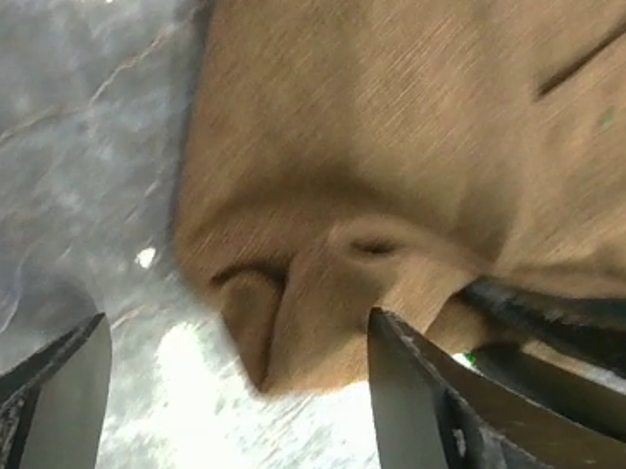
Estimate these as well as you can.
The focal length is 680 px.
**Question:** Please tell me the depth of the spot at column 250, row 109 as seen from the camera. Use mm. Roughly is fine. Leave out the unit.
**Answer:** 145

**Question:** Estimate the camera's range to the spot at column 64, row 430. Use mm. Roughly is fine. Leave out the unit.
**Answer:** 109

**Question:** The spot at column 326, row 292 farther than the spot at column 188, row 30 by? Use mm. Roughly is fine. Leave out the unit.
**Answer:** 24

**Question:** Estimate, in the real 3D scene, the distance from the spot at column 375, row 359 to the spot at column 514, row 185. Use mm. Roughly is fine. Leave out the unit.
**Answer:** 82

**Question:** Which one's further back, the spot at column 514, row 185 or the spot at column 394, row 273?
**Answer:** spot at column 514, row 185

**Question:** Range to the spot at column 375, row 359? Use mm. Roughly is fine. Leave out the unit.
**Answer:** 144

